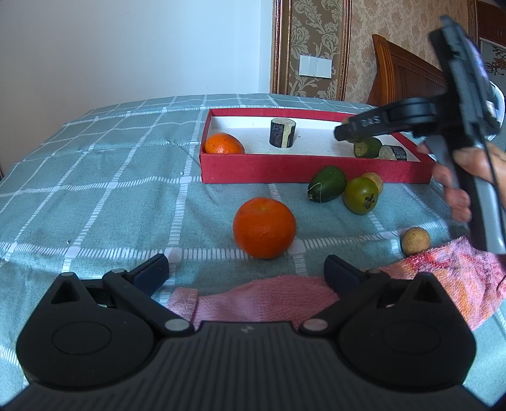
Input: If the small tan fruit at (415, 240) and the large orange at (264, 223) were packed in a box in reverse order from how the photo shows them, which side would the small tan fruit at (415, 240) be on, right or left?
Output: left
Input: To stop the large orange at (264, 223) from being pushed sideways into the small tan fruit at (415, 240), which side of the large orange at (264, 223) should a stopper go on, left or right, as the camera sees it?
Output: right
